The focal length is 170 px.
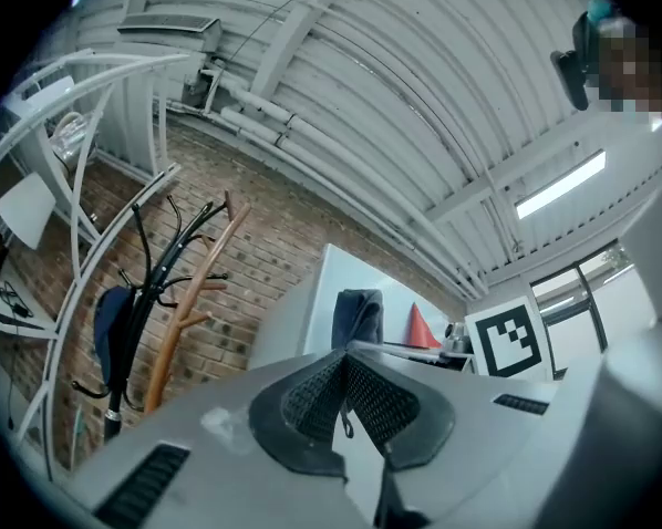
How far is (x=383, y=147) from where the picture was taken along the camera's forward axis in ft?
4.07

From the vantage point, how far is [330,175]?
3.748 feet

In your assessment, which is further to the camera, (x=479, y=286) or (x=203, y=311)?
(x=479, y=286)

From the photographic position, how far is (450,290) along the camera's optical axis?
2.17 meters

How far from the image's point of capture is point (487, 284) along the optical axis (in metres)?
2.12

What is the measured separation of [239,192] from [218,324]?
794mm

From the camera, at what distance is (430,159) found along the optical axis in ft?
3.99

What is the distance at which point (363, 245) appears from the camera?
1411 millimetres

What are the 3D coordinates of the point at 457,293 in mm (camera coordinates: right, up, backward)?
(2050, -471, -2277)

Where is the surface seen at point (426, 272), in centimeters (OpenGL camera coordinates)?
(120.2, -10.1, -191.8)

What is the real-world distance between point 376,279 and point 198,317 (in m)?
0.39

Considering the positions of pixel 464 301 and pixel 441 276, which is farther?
pixel 464 301

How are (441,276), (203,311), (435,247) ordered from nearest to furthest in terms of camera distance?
(203,311)
(435,247)
(441,276)

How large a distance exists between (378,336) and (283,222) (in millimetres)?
1007

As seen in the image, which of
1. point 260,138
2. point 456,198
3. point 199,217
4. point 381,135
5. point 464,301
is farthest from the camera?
point 464,301

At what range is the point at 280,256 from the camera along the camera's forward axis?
0.95m

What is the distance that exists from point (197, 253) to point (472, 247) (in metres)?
2.85

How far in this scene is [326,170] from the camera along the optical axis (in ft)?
3.68

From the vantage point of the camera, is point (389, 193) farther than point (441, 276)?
No

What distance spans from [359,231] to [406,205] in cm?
46.1

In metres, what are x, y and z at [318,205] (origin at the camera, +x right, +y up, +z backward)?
(-0.105, 0.476, -1.309)

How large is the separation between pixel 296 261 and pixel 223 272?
0.40 metres

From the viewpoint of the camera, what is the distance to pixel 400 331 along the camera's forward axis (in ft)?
1.04
